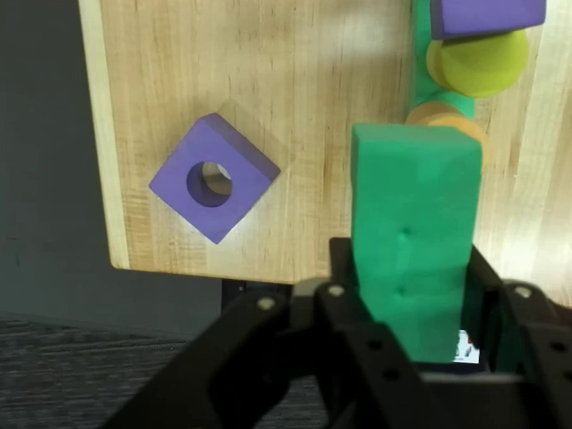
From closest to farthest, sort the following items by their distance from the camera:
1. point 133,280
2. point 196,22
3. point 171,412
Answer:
point 171,412, point 196,22, point 133,280

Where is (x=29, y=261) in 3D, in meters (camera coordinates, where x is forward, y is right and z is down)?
(1.757, -0.931, 0.172)

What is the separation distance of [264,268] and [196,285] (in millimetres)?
1251

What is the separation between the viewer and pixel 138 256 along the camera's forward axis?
0.458 metres

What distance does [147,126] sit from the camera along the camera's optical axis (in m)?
0.414

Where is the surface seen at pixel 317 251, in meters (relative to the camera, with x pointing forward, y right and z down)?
(0.416, 0.029, 0.033)

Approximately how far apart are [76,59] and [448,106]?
1466 mm

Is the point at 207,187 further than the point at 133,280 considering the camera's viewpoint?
No

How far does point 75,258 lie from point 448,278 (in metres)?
1.763

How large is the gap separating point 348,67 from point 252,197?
12.8 cm

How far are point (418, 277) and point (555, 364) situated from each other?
63mm

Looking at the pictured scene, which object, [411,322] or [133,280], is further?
[133,280]

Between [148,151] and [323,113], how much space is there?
0.529 feet

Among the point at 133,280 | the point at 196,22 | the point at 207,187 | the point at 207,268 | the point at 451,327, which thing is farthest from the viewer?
the point at 133,280

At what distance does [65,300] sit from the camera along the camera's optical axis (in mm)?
1780

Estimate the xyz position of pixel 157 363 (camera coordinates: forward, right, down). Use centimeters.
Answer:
(178.4, -48.6, 56.7)

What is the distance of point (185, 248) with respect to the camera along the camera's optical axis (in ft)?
1.456

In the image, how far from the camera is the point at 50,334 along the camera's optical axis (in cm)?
184.8

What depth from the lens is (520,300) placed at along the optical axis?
0.117 meters

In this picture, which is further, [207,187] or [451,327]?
[207,187]

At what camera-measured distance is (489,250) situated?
0.386 meters

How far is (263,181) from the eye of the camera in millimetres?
368

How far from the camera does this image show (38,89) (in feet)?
5.022
